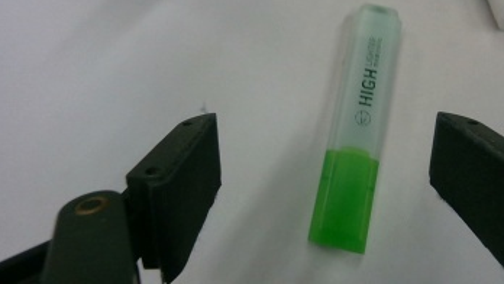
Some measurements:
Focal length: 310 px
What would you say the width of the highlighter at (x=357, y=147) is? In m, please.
0.024 metres
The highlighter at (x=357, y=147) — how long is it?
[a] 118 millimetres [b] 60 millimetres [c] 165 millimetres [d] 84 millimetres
a
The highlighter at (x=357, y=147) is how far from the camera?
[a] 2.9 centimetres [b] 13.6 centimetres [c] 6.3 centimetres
b
